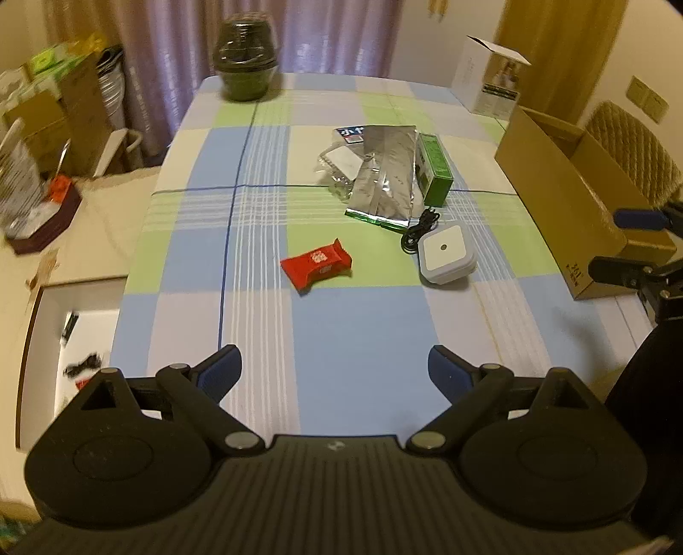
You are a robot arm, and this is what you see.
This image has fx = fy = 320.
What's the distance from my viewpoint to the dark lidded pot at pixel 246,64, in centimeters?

48.2 centimeters

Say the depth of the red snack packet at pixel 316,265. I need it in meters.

0.327 meters

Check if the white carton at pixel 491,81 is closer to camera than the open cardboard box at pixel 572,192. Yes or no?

no

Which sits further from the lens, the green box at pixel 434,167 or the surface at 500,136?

the surface at 500,136

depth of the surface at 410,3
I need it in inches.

39.8 inches

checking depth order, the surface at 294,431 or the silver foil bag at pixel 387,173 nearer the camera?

the surface at 294,431

